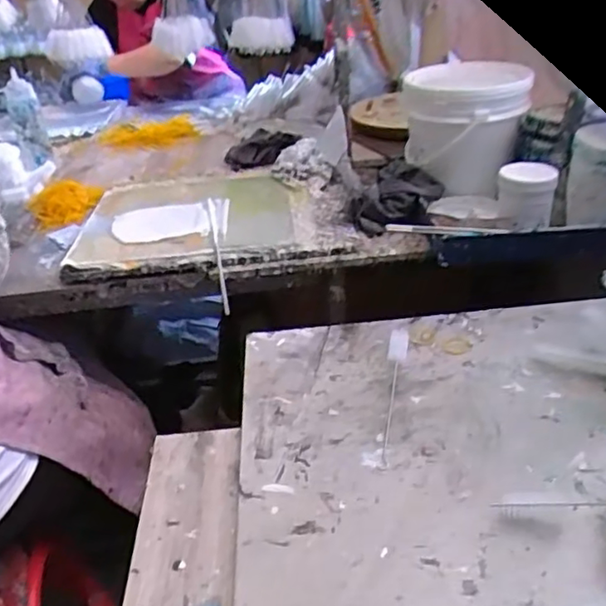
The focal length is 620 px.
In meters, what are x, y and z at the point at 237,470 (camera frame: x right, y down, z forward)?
(-0.058, 0.147, 0.548)

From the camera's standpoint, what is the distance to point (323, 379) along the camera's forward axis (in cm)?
64.0

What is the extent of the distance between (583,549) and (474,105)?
2.373 ft

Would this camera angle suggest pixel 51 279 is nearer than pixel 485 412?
No

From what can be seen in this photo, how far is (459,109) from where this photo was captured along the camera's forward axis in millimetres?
978

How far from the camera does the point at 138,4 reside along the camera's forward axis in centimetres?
197.2

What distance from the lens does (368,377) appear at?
2.098 ft

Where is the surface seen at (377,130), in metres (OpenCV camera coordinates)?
(0.167, -0.386, 1.400)

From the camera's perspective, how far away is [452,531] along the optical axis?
1.540 ft

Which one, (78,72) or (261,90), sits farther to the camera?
(78,72)

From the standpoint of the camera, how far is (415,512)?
0.487m

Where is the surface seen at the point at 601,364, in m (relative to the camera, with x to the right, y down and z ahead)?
(0.286, 0.058, 0.598)

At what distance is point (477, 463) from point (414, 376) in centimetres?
12.6

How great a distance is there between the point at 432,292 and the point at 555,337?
0.596 meters

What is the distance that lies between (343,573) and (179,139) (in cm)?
136.0

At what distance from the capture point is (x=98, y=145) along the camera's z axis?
1.620m

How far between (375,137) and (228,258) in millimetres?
631

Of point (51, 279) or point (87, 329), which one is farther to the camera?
point (87, 329)

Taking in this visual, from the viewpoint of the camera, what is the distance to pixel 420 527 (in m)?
0.472

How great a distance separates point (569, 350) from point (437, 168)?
485 millimetres

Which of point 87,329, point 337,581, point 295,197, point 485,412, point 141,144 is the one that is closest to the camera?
point 337,581

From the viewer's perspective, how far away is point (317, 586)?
0.436m

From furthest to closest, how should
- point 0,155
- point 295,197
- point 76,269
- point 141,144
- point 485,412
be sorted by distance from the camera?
point 141,144 > point 0,155 > point 295,197 > point 76,269 > point 485,412
